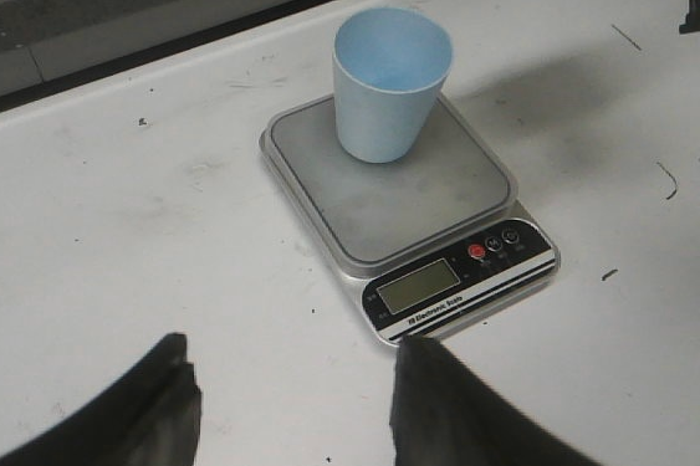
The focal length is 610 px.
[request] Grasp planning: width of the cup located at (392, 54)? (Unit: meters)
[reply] 0.067
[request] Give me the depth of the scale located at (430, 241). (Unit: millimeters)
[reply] 407
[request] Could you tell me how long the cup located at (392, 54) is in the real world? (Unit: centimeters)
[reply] 9.9
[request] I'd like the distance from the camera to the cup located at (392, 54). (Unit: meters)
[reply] 0.416
